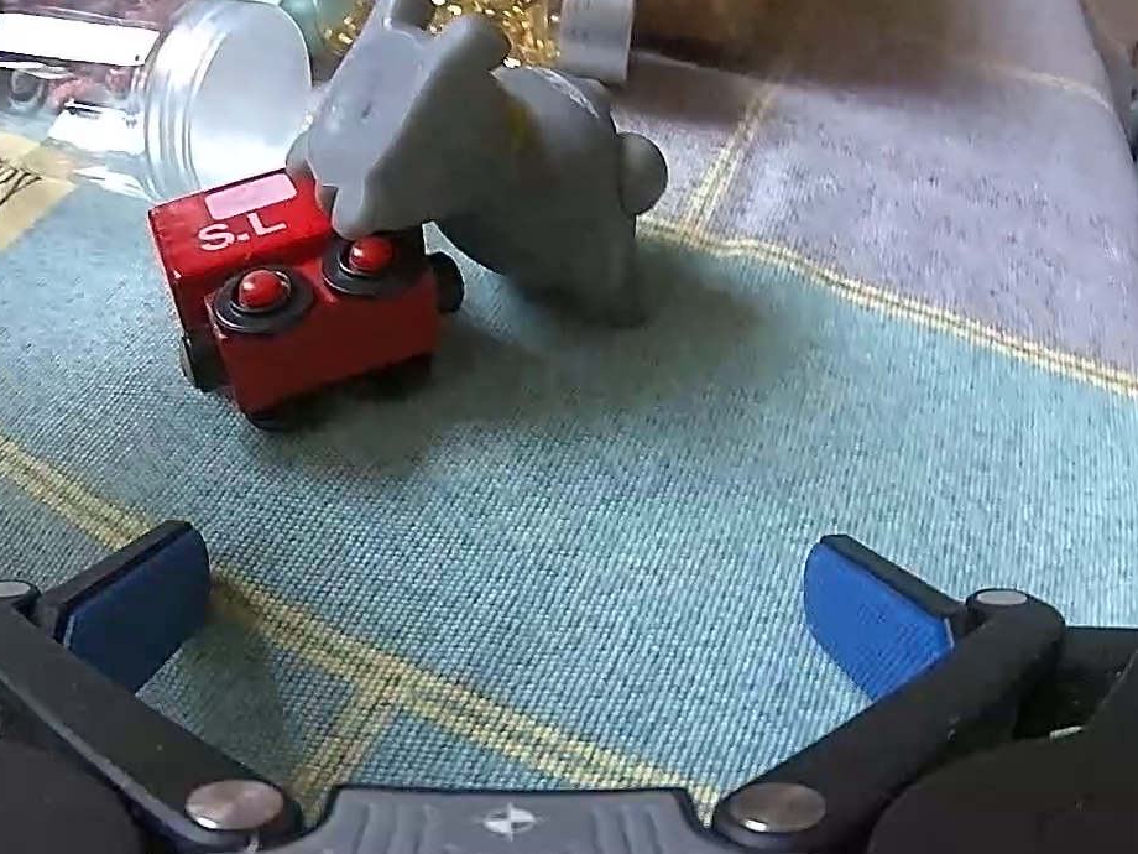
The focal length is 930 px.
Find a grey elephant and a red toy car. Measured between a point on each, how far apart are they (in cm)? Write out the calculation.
Grey elephant: at (427, 131), depth ~ 15.1 cm
Red toy car: at (290, 310), depth ~ 15.7 cm
Gap in the image plane ~ 3.8 cm
Depth gap = 15.7 - 15.1 = 0.6 cm
Total distance = sqrt(gap in the image plane**2 + depth gap**2) = sqrt(3.8**2 + 0.6**2) = 3.8 cm
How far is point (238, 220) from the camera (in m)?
0.172
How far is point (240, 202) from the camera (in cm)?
17.6
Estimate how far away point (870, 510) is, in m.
0.161
